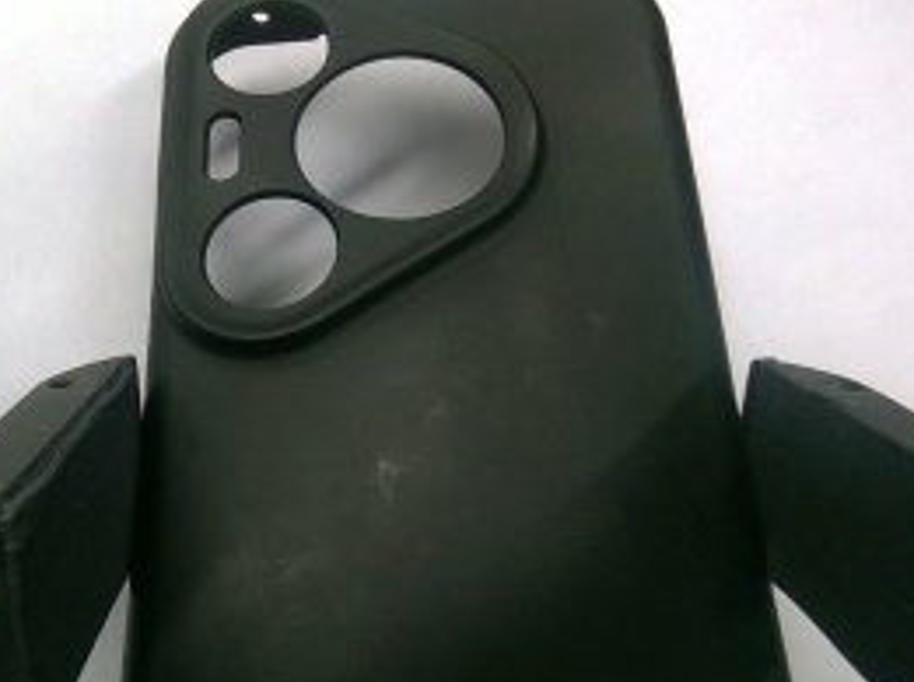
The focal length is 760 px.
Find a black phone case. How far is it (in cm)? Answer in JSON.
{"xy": [457, 627], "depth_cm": 8.3}
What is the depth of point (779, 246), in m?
0.132
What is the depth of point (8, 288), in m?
0.122
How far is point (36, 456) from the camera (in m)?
0.070
